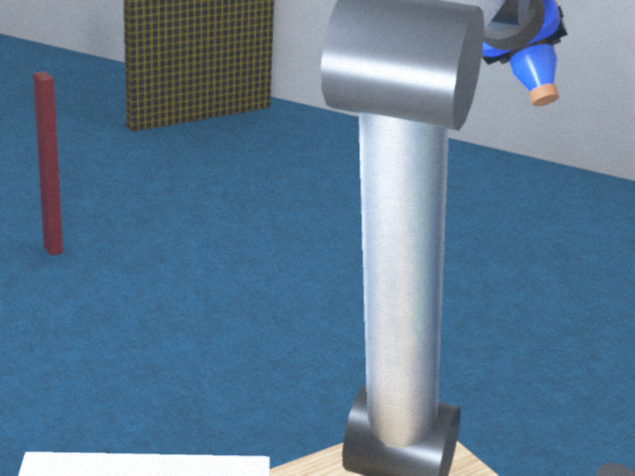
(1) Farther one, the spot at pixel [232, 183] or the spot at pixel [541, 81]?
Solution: The spot at pixel [232, 183]
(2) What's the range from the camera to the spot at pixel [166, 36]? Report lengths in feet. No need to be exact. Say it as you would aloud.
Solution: Twelve feet
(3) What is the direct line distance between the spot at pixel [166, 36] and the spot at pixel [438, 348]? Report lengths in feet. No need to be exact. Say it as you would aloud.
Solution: Nine feet
